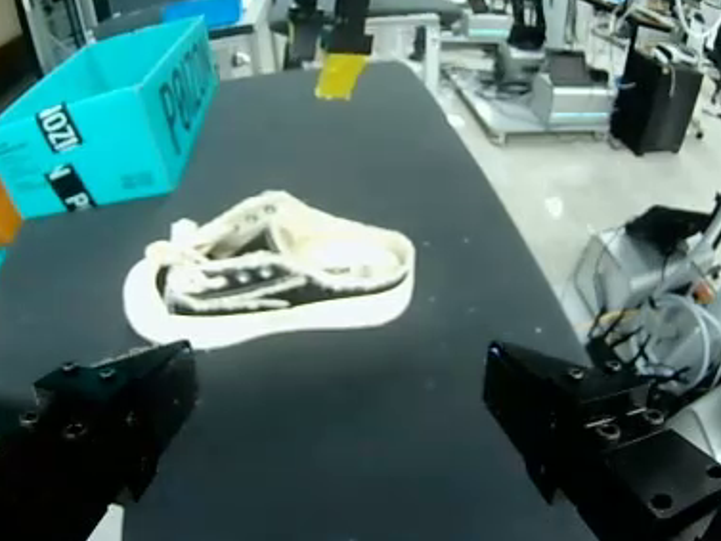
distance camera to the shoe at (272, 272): 11.2 in
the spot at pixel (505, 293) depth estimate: 14.4 in
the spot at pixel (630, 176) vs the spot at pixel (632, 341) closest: the spot at pixel (632, 341)
